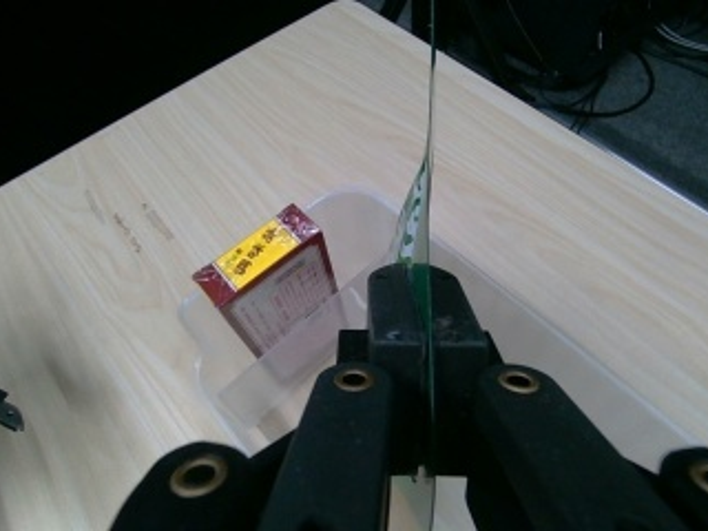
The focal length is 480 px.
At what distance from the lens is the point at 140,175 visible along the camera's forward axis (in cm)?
43.3

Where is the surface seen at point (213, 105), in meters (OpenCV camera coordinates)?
(-0.138, -0.157, 0.473)

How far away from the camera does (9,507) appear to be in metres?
0.30

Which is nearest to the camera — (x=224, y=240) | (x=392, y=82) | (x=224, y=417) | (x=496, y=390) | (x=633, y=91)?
(x=496, y=390)

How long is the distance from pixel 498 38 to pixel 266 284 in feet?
4.57

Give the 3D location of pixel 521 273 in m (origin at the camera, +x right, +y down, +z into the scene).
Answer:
(0.120, 0.006, 0.343)

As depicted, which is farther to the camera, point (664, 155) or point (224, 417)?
point (664, 155)

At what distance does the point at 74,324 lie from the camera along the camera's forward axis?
360 millimetres

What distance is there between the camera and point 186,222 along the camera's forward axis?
399mm

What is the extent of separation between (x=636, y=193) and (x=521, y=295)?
5.18 inches

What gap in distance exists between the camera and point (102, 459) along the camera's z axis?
1.004 ft

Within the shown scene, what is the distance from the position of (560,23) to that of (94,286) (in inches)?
51.50

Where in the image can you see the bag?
(428, 133)

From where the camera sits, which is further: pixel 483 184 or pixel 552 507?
pixel 483 184

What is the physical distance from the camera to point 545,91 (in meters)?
1.40

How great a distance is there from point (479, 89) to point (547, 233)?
16.7 centimetres

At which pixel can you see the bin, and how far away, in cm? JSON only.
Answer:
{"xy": [257, 383], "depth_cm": 27.6}

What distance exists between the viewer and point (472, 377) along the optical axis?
0.08 meters

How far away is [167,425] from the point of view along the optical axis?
0.31 m
